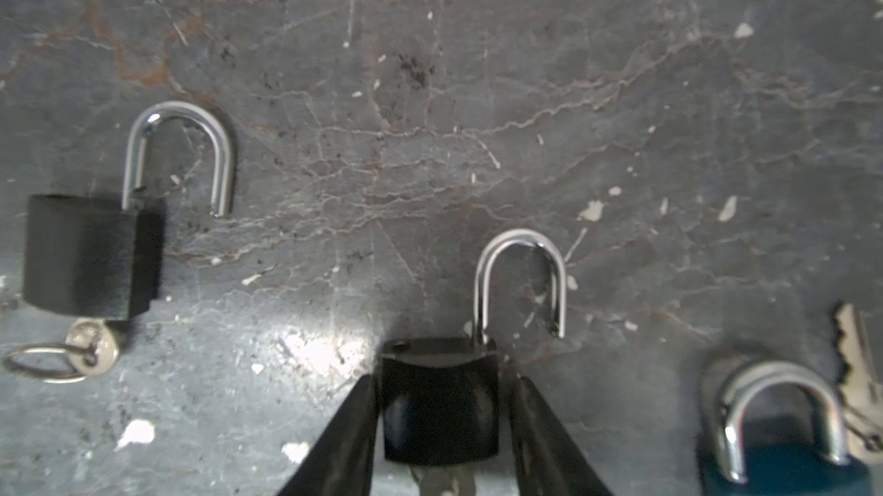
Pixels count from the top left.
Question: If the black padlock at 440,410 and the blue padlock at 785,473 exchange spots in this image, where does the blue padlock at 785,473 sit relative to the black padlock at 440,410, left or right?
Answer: left

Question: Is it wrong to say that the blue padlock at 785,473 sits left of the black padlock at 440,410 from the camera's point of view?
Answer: yes

